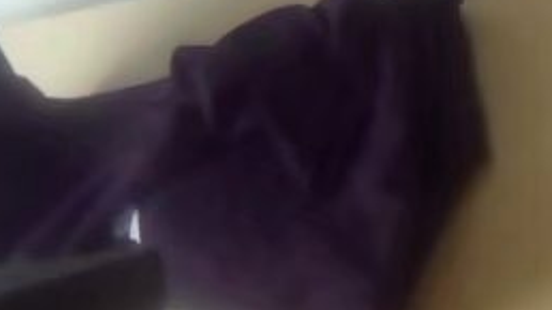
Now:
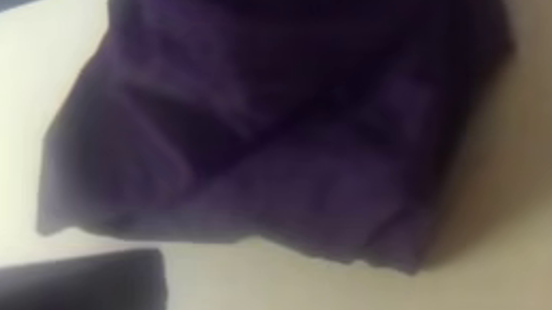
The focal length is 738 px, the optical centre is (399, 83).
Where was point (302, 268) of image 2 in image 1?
out of view
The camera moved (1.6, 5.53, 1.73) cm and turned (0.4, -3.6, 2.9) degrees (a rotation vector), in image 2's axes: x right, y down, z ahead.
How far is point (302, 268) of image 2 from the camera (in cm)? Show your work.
Same point in image 1: out of view, so can't triangulate
Depth by eye ~ 36.0 cm
